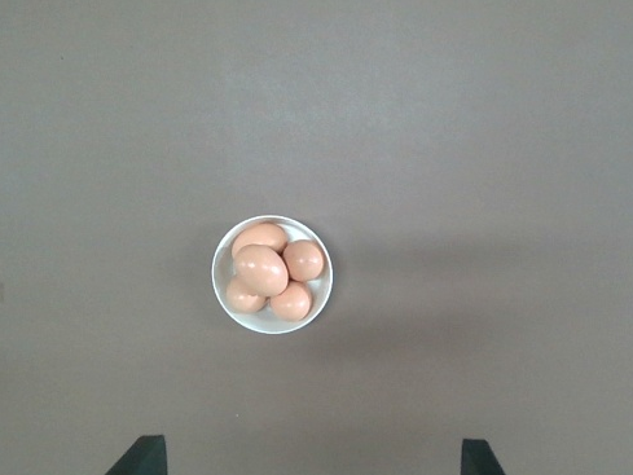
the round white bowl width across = 12 cm
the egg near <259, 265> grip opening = 6 cm
